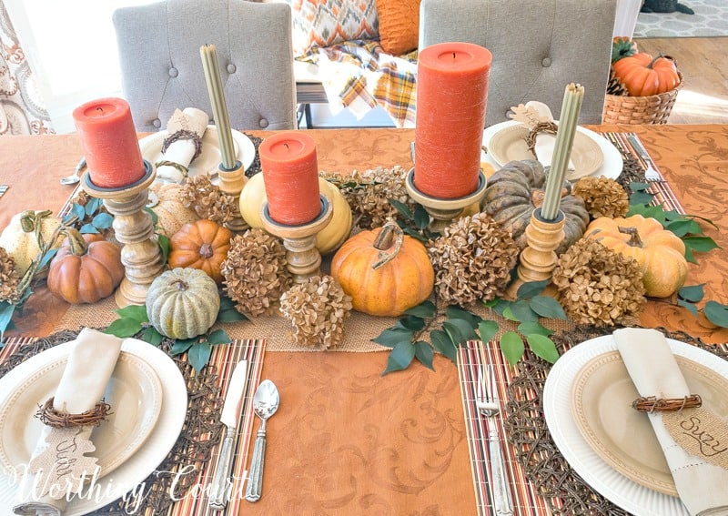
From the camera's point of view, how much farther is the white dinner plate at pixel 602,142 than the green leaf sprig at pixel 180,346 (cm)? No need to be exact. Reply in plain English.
Approximately 38 centimeters.

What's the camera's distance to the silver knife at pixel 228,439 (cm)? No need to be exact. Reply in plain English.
Its depth is about 101 centimeters.

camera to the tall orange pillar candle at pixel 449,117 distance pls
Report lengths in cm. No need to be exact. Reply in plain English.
Its depth is about 106 centimeters.

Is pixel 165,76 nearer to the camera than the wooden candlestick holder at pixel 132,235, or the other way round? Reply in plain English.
The nearer one is the wooden candlestick holder at pixel 132,235.

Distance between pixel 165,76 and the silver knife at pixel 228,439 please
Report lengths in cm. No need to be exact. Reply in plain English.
Just about 111 centimeters.

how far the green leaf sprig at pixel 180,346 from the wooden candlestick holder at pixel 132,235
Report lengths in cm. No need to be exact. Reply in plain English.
Roughly 17 centimeters in a straight line.

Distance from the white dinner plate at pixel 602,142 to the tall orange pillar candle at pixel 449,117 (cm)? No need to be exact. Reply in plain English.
Roughly 55 centimeters.

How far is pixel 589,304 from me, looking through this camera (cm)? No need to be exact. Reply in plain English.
Estimated at 110 centimeters.

